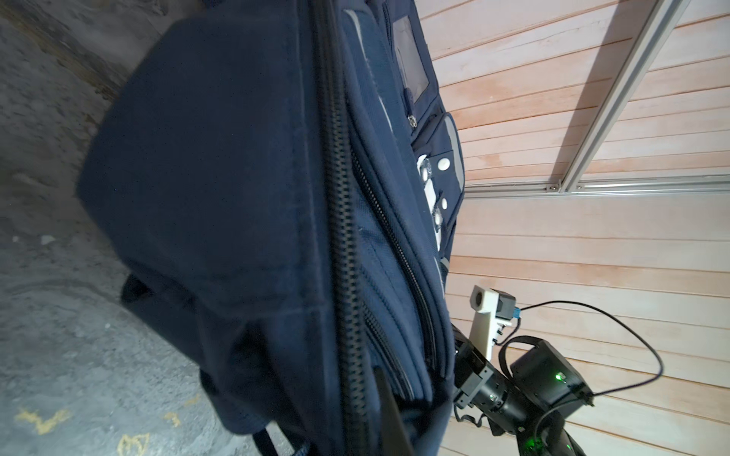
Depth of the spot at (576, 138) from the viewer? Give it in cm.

around 61.8 centimeters

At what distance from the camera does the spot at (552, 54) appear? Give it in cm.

around 45.4 centimeters

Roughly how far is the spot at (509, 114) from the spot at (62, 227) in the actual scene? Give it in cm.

around 72.0 centimeters

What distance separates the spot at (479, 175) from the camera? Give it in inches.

around 32.1 inches

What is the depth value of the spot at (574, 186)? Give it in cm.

around 72.0 centimeters

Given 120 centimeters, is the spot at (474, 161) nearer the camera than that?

yes

